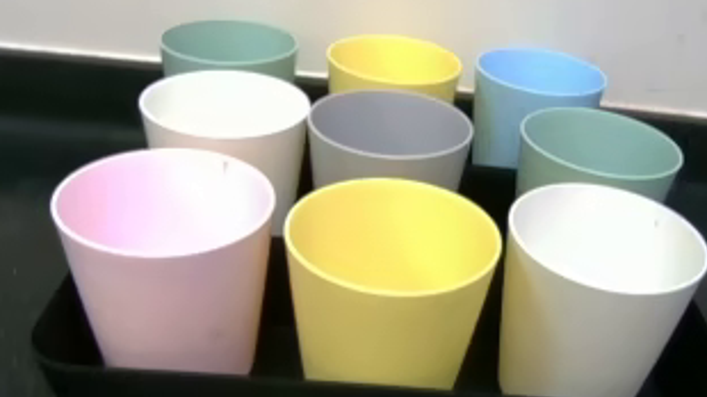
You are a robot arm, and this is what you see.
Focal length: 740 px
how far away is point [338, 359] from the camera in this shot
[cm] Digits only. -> 25.3
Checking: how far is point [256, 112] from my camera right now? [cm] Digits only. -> 36.5
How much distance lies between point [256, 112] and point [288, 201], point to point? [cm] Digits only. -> 4.8
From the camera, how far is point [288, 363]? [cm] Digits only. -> 31.4
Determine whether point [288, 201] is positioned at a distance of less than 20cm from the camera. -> no
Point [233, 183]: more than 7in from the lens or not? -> yes
